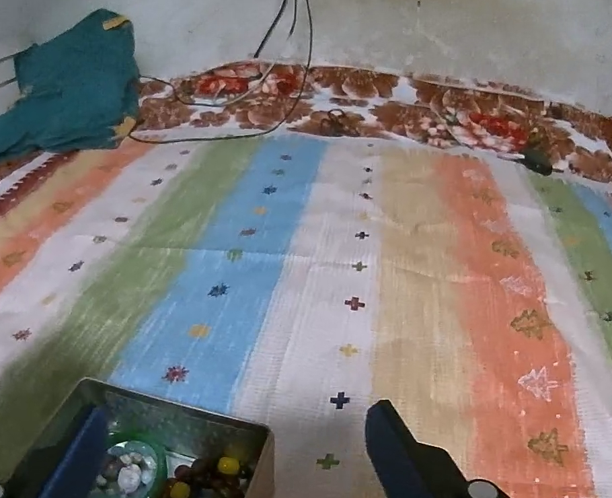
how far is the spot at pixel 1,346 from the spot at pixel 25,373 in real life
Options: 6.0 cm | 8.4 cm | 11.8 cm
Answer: 6.0 cm
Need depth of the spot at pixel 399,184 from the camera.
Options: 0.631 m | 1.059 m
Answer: 0.631 m
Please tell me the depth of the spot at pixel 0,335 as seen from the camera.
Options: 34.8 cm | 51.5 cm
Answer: 34.8 cm
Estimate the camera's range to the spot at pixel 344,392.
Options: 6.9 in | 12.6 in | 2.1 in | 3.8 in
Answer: 12.6 in
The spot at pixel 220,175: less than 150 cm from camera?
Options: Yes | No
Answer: Yes
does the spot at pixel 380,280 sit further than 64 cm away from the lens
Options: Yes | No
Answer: No
